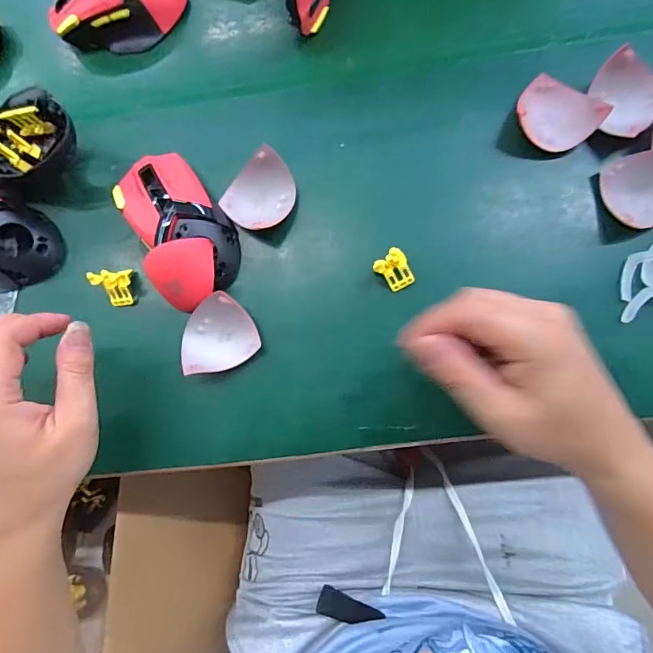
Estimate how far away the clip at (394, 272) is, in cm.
33.2
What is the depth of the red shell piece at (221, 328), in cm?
33.9
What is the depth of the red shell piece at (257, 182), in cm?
35.3
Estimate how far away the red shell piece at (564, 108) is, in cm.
33.7
